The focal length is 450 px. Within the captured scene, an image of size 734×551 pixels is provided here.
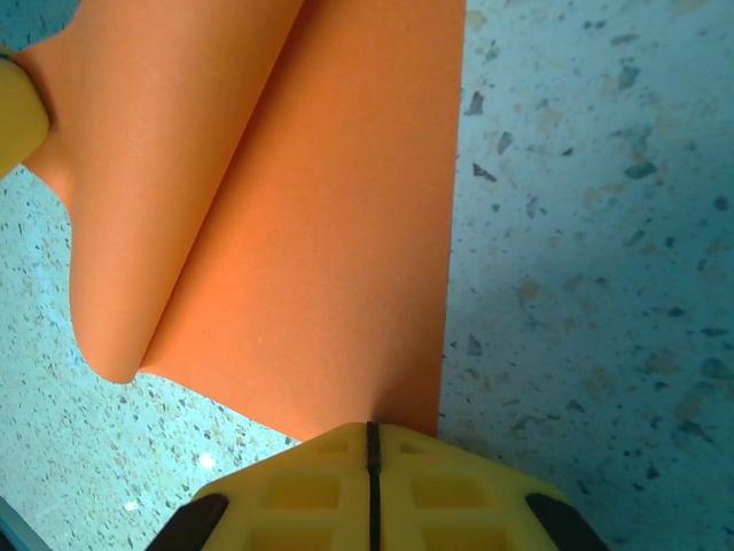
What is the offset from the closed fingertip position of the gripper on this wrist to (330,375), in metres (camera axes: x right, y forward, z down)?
(-0.009, 0.003, -0.014)

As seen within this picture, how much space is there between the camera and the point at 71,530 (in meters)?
0.221

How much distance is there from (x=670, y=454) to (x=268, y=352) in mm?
78

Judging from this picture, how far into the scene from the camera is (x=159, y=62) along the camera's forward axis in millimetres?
71

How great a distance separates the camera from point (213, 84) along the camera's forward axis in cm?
7.4

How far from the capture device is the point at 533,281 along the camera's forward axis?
0.069m

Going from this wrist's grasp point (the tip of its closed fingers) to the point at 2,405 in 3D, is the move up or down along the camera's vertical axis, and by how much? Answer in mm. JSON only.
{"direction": "down", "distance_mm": 31}

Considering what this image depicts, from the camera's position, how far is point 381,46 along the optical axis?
7.1 centimetres

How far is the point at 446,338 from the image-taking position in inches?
3.12

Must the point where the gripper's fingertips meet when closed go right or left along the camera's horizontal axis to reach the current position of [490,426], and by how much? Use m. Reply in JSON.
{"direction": "right", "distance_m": 0.020}

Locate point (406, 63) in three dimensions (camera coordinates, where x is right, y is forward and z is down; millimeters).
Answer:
(6, 70, -34)

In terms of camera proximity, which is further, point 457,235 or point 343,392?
point 343,392

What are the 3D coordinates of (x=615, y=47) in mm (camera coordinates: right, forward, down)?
(31, 56, -29)

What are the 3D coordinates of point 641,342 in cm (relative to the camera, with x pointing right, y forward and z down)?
(3.8, 6.2, 0.9)

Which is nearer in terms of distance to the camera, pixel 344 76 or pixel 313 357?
pixel 344 76

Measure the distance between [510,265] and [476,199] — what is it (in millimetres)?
12

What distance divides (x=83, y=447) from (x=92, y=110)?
16.1 cm

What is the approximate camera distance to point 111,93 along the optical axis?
0.077 meters

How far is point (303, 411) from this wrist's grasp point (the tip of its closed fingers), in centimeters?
2.0

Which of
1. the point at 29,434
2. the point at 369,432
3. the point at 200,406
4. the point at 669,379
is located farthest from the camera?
the point at 29,434

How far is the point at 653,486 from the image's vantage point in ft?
0.217

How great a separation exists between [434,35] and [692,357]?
0.192 feet

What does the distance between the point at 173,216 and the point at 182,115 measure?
23 millimetres

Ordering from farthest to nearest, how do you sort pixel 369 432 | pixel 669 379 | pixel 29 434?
pixel 29 434, pixel 369 432, pixel 669 379

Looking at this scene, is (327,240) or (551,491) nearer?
(551,491)

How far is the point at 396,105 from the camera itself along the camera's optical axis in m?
0.073

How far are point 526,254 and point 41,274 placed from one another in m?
0.177
